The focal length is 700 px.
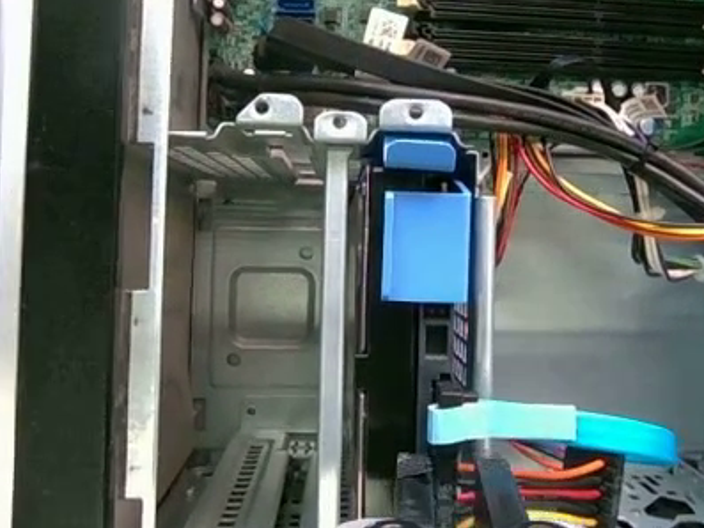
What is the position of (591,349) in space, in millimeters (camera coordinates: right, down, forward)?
(114, 41, 329)

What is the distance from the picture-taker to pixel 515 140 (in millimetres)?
252

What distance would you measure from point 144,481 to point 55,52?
9.2cm

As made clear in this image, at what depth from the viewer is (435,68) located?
23.4 centimetres

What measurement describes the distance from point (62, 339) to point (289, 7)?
20.0cm

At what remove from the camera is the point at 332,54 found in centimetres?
24.0

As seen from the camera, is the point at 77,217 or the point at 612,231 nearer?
the point at 77,217

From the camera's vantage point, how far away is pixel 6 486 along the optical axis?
1.074 ft

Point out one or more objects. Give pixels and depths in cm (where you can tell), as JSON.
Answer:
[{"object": "light blue data cable", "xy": [555, 433]}, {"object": "multicoloured power plug", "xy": [529, 486]}, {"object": "disk", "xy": [419, 309], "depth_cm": 17.1}]

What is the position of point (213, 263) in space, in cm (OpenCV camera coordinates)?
(-6.1, -0.1, 32.2)

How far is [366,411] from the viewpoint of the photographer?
6.81 inches

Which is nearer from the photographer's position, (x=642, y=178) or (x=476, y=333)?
(x=476, y=333)

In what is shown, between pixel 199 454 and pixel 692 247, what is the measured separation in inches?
9.30

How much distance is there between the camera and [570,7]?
299 mm

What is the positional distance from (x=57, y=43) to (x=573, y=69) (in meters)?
0.223

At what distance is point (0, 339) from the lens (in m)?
0.324

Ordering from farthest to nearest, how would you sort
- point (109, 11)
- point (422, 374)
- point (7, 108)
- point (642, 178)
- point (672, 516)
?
point (7, 108) → point (672, 516) → point (642, 178) → point (422, 374) → point (109, 11)

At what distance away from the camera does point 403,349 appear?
0.172 meters
